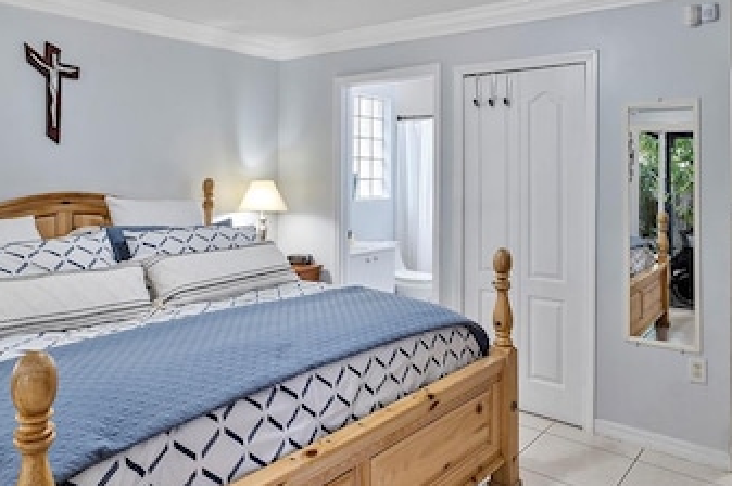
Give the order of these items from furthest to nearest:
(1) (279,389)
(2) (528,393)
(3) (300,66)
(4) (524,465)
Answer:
1. (3) (300,66)
2. (2) (528,393)
3. (4) (524,465)
4. (1) (279,389)

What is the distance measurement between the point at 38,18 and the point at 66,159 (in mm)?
799

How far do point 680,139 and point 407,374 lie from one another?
6.31 feet

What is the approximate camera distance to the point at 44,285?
244cm

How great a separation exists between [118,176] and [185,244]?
86 cm

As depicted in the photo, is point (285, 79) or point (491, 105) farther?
point (285, 79)

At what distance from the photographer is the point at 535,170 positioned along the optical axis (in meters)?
3.68

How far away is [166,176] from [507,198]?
216cm

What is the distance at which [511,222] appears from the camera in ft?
12.4

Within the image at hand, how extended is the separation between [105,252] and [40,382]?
183 centimetres

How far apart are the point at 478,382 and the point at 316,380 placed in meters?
0.91

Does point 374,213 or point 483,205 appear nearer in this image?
point 483,205

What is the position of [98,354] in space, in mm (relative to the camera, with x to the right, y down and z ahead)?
(-846, 346, 1984)

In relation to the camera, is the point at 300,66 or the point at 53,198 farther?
the point at 300,66

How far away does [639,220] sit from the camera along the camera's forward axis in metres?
3.38

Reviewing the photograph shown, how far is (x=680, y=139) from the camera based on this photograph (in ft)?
10.5

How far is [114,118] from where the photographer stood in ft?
12.1

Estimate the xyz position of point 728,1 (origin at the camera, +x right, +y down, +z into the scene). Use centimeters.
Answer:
(171, -116, 298)

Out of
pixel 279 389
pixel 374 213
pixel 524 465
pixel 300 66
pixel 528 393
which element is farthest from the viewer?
pixel 374 213

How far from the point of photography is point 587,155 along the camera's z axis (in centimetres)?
346

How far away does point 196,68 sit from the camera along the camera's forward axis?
13.5 ft

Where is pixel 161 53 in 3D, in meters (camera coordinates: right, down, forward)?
(-1.34, -1.24, 3.90)

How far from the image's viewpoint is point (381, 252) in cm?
550
